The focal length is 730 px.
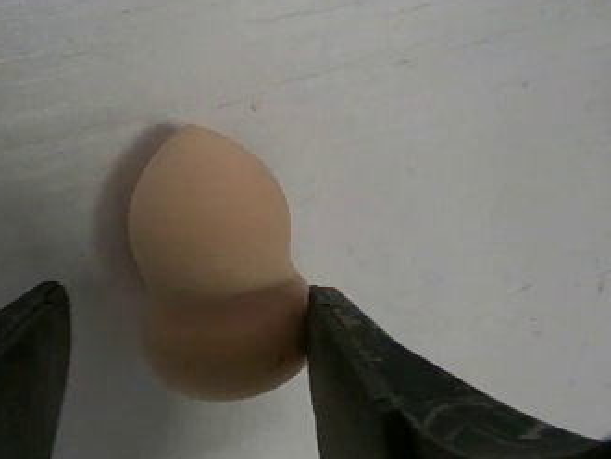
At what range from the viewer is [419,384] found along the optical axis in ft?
0.311

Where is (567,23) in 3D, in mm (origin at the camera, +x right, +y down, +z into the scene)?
(73, -58, 214)

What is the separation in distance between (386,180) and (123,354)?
0.081 m

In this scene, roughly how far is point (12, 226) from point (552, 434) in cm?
10.7

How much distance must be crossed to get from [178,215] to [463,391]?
68 mm

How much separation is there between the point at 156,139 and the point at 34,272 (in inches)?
1.51

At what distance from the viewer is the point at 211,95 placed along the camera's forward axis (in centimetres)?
15.8

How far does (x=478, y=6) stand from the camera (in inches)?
7.62

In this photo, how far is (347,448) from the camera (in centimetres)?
10.9

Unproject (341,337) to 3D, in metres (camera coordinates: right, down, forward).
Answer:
(0.005, 0.017, 0.115)

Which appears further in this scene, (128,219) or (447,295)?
(447,295)

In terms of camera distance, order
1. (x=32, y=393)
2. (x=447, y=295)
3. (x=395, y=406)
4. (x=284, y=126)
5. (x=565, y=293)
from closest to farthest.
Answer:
(x=395, y=406) → (x=32, y=393) → (x=284, y=126) → (x=447, y=295) → (x=565, y=293)

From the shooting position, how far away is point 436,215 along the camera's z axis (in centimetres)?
21.0

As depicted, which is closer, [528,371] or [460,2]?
[460,2]

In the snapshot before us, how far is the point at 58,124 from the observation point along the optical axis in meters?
0.140

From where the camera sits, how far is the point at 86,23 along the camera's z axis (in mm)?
137

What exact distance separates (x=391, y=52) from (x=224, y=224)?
0.228 feet

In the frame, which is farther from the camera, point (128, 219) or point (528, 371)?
point (528, 371)

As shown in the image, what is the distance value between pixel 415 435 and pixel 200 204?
0.078 metres

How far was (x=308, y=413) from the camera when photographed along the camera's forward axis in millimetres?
208

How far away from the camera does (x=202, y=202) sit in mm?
141

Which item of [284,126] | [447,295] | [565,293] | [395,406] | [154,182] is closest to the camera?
[395,406]

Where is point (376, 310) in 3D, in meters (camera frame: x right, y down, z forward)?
(0.019, 0.023, 0.209)
